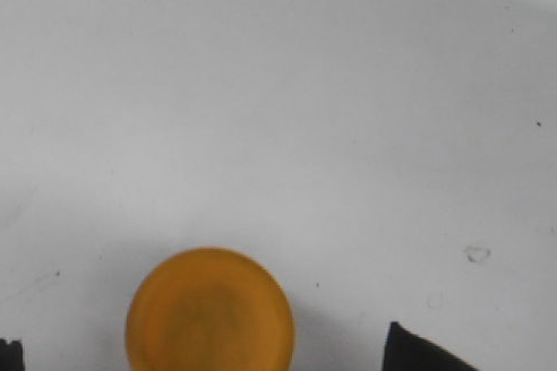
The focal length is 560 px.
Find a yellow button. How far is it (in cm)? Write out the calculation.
Position in the image: (210, 327)
Opposite edges: (126, 334), (293, 334)
Apparent size = 293 − 126 = 167 px
Real size ≈ 3.8 cm
Depth = focal length × real size / apparent size = 560 × 3.8 / 167 = 12.7 cm
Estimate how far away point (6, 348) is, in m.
0.106
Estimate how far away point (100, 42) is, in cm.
20.7
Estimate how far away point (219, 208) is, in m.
0.202
